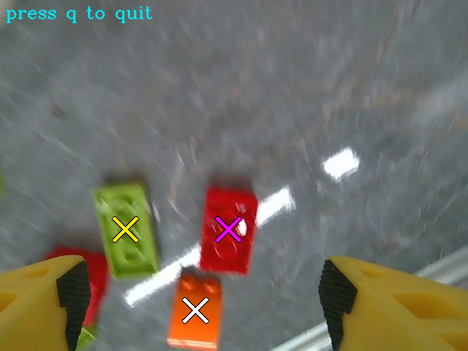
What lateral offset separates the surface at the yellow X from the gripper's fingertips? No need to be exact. 5 centimetres left
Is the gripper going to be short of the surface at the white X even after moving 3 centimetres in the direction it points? Yes
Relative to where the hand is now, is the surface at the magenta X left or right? Right
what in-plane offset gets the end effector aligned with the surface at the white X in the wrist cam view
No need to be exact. 1 centimetre left / 12 centimetres down
